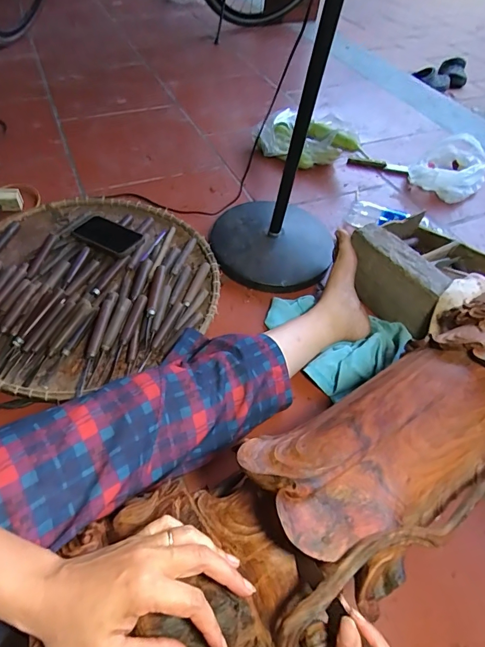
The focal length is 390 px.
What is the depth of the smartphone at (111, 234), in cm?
86.8
